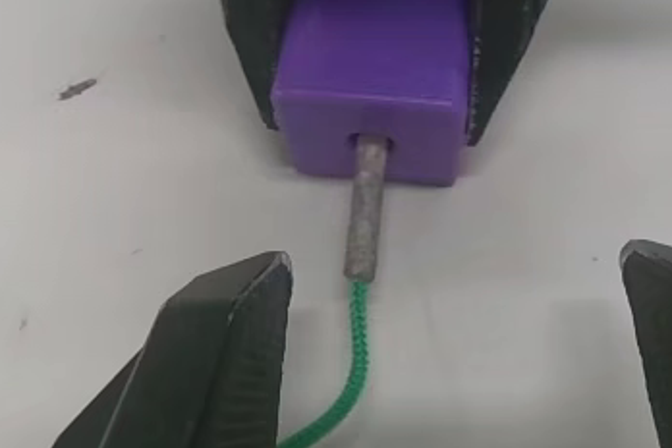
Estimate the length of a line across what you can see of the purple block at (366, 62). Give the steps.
Physical span ~ 2.8 cm
Endpoints: (281, 56), (468, 70)
Span in pixels = sqrt((468 - 281)**2 + (70 - 56)**2) = 188 px
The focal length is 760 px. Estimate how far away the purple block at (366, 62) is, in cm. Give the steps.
Depth = focal length * physical span / span in pixels = 760 * 2.8 / 188 = 11.3 cm
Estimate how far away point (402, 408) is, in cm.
11.8
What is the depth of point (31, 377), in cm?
12.3
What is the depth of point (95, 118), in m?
0.143
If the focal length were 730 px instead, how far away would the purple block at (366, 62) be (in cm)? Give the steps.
Depth = focal length * physical span / span in pixels = 730 * 2.8 / 188 = 10.9 cm
